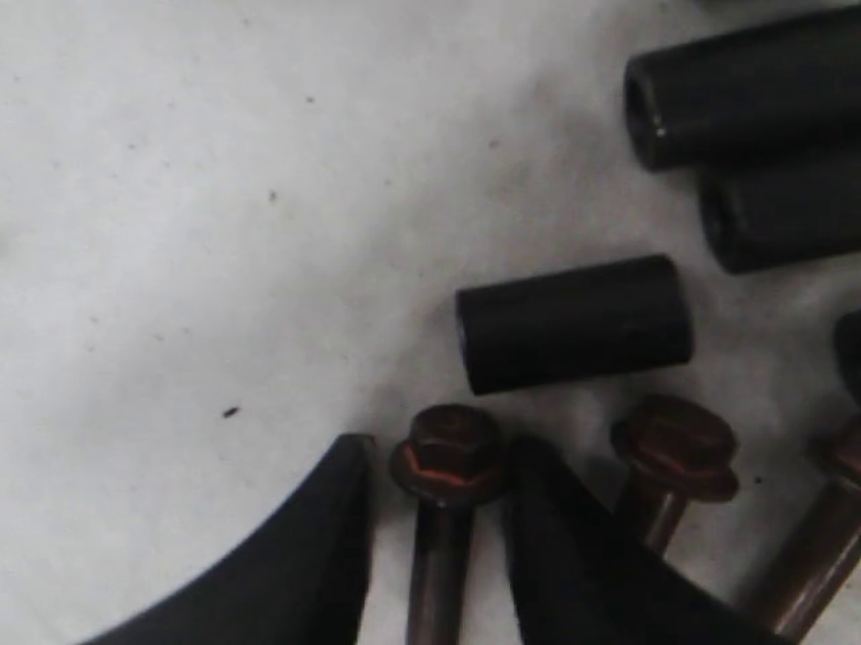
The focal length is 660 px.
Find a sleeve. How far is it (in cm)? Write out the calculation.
Pixel: (573, 324)
Edges: (462, 345), (688, 305)
Apparent size = √((688 − 462)² + (345 − 305)²) = 230 px
Real size ≈ 3.2 cm
Depth = focal length × real size ÷ apparent size = 660 × 3.2 ÷ 230 = 9.2 cm
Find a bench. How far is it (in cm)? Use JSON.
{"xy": [202, 202], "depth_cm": 11.1}
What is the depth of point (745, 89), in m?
0.086
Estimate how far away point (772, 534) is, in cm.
11.4
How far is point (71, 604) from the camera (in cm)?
13.1
